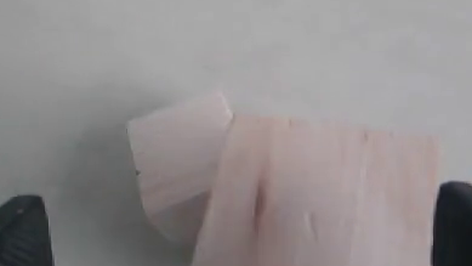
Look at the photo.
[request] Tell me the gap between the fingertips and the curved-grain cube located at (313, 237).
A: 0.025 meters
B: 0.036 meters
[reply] B
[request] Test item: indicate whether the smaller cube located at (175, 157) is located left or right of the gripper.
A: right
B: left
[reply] B
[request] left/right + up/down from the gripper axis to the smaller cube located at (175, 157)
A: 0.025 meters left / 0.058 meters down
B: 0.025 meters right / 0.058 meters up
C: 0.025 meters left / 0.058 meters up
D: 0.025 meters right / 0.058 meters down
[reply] A
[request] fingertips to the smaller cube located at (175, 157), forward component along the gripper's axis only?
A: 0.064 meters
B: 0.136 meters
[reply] B
